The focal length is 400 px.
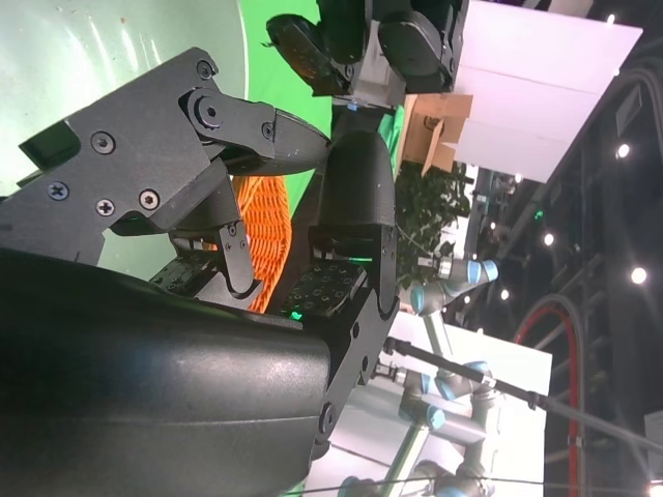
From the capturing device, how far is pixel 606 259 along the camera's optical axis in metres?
3.953

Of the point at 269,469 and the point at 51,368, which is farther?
the point at 269,469

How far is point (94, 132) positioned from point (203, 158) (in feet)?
0.092

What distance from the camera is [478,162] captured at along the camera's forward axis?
289.3 cm

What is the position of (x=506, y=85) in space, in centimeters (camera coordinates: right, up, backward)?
(101.2, 97.0, -238.9)

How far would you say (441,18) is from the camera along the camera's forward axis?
0.217 metres

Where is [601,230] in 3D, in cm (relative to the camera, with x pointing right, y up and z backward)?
(276.4, 17.6, -416.4)

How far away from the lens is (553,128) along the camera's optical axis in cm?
254.0

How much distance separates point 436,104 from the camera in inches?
94.53

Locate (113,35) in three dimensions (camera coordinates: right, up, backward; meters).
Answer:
(-0.154, 0.146, -0.273)

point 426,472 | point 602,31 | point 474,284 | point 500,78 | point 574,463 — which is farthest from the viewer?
point 574,463

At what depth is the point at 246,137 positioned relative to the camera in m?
0.122

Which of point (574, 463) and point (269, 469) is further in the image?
point (574, 463)

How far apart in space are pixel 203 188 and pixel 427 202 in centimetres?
478.2

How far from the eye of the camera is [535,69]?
2.279 meters

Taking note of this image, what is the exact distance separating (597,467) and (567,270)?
212.5cm

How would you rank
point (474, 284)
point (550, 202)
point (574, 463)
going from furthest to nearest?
point (550, 202) → point (574, 463) → point (474, 284)

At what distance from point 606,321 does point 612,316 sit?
3.83 inches

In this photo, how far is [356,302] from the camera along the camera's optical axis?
13.6 centimetres

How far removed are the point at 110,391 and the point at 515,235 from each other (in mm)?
5956

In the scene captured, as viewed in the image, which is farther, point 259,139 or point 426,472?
point 426,472

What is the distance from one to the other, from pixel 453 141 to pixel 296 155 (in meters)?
2.617

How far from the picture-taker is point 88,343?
0.209 feet
